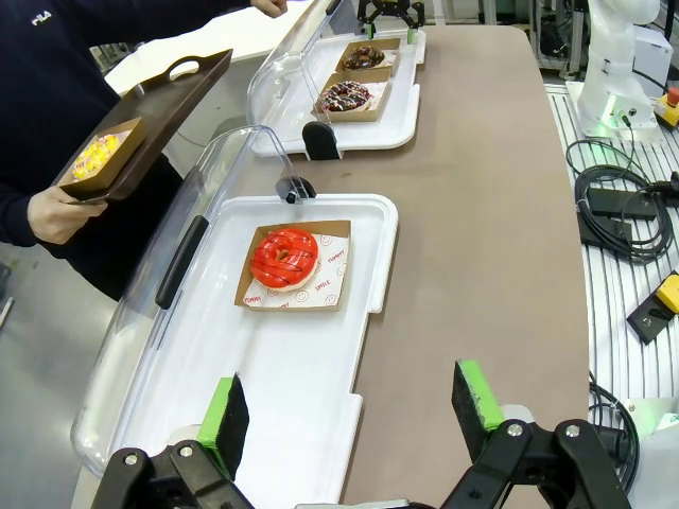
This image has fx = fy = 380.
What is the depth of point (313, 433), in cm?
39.3
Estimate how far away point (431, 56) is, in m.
0.77
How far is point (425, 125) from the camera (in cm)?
63.6
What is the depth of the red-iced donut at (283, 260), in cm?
52.6
